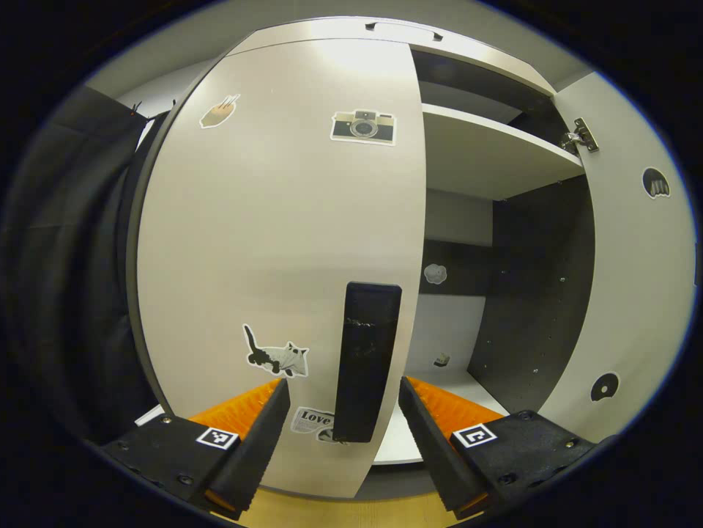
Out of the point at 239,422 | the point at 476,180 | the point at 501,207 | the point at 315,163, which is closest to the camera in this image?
the point at 239,422

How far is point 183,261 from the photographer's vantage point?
16.8 centimetres

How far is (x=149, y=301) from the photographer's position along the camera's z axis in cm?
17.1

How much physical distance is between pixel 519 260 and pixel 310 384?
40.5 cm

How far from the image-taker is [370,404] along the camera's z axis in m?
0.14

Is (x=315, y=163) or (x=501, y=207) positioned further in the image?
(x=501, y=207)

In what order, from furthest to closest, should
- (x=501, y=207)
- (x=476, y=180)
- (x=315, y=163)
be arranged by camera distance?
1. (x=501, y=207)
2. (x=476, y=180)
3. (x=315, y=163)

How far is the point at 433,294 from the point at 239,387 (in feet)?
1.36

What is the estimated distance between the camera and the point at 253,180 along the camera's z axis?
16.4 centimetres

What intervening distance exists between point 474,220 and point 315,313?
44.5cm

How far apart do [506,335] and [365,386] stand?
362 millimetres

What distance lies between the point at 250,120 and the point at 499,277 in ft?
1.66

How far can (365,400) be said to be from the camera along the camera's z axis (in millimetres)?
141

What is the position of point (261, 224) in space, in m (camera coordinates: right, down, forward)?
(-0.068, -0.035, 0.166)

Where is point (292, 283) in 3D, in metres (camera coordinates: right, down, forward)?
(-0.043, 0.016, 0.168)

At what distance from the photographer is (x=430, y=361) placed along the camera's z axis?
0.49 meters

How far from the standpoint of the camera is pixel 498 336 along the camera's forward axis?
38.2 cm

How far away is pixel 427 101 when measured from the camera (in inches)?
12.99

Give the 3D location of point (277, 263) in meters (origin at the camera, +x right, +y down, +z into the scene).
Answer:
(-0.054, 0.000, 0.167)

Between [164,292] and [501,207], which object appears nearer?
[164,292]

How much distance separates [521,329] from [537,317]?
0.161ft

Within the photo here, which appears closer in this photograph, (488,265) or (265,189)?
(265,189)

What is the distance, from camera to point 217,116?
0.16 metres
